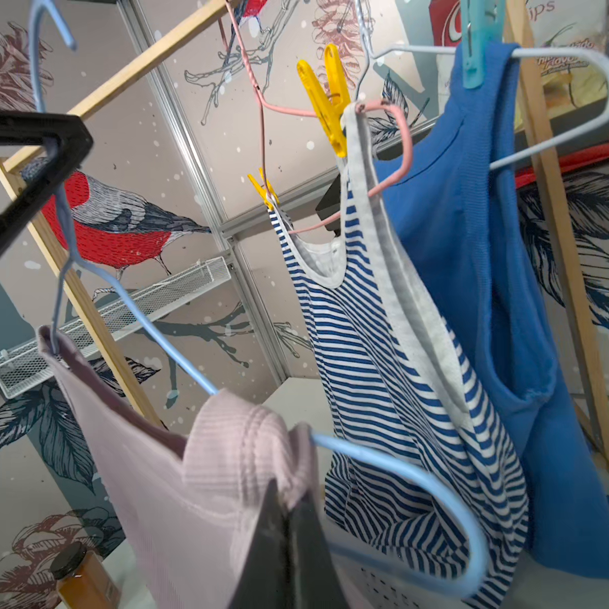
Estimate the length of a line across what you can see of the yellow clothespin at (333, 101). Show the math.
True size ≈ 2.2 cm
Opposite edges: (313, 108), (349, 96)
Apparent size = √((349 - 313)² + (108 - 96)²) = 38 px
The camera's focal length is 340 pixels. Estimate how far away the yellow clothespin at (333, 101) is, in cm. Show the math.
Depth = focal length · true size / apparent size = 340 · 2.2 / 38 = 19.7 cm
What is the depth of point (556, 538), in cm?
28.9
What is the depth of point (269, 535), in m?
0.074
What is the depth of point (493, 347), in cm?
24.9
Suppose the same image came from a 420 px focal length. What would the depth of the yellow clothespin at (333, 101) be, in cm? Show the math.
Depth = focal length · true size / apparent size = 420 · 2.2 / 38 = 24.3 cm
